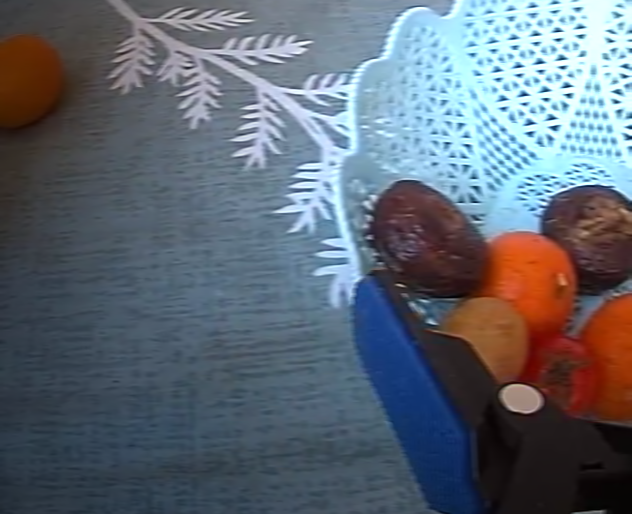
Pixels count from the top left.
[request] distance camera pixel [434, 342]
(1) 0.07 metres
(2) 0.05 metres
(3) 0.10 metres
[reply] 3
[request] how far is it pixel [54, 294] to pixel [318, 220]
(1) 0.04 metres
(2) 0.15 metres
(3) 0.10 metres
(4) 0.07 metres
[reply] 3
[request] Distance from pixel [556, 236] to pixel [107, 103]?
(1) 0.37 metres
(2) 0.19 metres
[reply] 2
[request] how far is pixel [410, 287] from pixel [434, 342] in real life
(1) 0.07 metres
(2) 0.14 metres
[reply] 1
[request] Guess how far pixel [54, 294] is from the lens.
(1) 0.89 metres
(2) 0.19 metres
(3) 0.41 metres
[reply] 2
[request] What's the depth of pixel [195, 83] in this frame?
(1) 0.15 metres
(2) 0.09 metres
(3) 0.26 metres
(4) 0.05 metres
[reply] 3
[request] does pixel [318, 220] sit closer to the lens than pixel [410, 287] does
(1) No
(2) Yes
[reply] 1
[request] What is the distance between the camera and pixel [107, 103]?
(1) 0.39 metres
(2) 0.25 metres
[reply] 2
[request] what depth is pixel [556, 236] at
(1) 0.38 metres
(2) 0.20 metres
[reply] 2
